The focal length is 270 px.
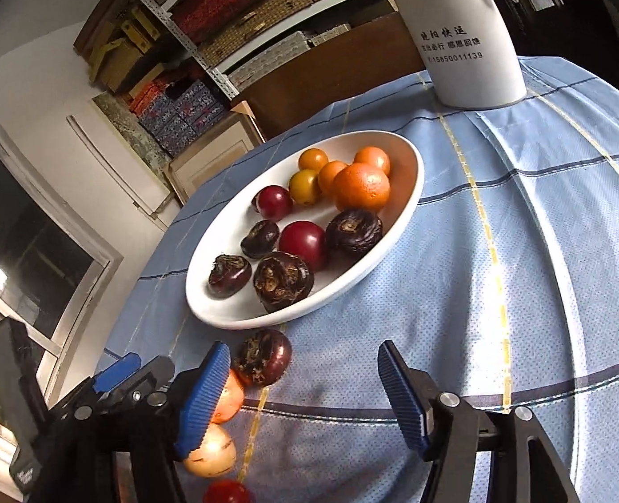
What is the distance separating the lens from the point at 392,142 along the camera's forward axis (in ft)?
0.81

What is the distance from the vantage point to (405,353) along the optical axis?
0.459ft

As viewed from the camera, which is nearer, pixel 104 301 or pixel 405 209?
pixel 405 209

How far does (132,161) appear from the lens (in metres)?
1.27

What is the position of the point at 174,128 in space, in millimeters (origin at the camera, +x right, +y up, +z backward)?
(-770, 730, -1331)

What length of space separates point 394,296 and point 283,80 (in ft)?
3.81

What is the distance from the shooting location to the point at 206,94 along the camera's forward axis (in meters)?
1.17

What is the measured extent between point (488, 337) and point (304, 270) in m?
0.12

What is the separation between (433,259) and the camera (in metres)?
0.17

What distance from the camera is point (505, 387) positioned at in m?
0.10

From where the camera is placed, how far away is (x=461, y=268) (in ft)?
0.50

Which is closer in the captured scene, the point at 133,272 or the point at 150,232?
the point at 133,272

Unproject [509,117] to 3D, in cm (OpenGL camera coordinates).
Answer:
(23.0, 16.2, -22.7)

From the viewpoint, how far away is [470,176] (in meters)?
0.20

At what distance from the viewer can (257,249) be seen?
25.9 cm

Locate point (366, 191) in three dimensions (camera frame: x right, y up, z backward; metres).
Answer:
(0.041, 0.044, -0.194)

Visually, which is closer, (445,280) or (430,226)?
(445,280)

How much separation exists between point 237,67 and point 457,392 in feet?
4.48

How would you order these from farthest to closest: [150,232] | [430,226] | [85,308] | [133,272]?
[150,232], [133,272], [85,308], [430,226]

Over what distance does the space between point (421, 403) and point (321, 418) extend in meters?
0.09

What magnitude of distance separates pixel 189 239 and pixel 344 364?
16.05 inches

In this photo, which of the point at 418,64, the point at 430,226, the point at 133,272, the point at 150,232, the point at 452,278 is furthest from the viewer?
the point at 150,232

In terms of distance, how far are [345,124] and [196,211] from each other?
36.1 centimetres
